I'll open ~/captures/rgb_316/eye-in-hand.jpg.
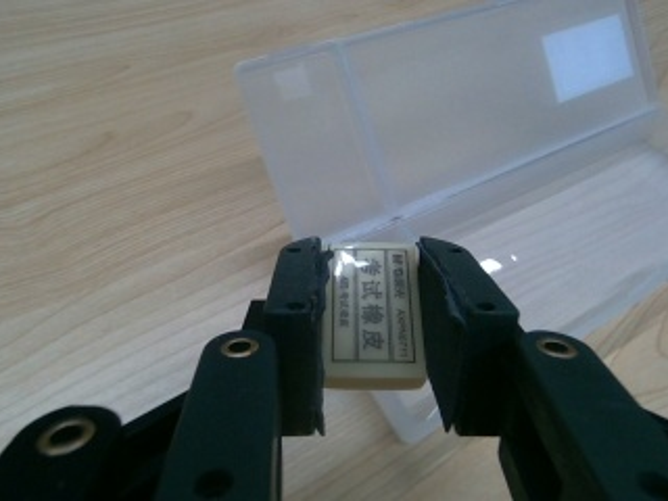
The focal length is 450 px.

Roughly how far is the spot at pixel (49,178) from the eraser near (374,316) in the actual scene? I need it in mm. 191 millimeters or so.
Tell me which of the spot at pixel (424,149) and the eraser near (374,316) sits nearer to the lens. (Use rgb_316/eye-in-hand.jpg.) The eraser near (374,316) is nearer the lens.
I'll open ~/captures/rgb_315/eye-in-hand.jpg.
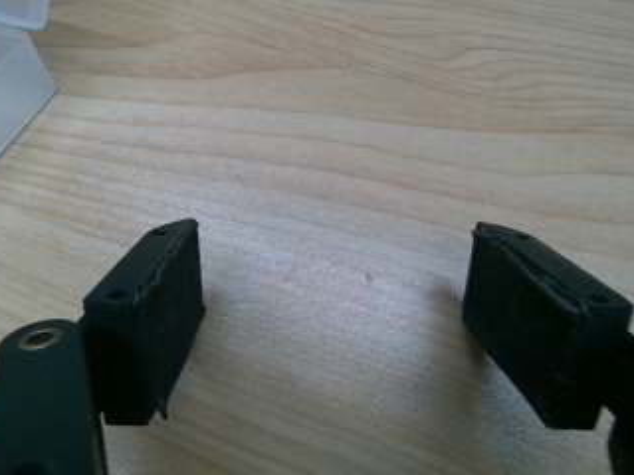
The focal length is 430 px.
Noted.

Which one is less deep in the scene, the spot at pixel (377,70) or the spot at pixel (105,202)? I'd say the spot at pixel (105,202).
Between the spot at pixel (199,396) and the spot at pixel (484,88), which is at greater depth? The spot at pixel (484,88) sits farther back.
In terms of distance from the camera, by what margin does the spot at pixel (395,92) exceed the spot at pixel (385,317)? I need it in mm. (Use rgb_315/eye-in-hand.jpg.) It's 37 millimeters farther away.
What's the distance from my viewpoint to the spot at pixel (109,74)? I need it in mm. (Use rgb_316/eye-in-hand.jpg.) Close to 267 millimeters.
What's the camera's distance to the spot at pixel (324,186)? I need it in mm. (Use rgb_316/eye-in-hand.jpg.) About 175 millimeters from the camera.
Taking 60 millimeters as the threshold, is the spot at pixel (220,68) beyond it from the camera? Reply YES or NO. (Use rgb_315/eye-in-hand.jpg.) YES
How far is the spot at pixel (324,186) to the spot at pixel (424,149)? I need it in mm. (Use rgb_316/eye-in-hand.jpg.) The distance is about 59 millimeters.
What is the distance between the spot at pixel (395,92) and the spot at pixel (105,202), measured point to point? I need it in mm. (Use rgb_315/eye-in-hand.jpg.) It's about 96 millimeters.
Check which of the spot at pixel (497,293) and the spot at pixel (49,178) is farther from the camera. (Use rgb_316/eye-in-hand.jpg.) The spot at pixel (49,178) is farther.
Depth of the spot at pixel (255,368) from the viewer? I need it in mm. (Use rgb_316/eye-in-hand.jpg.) I'd say 67 millimeters.
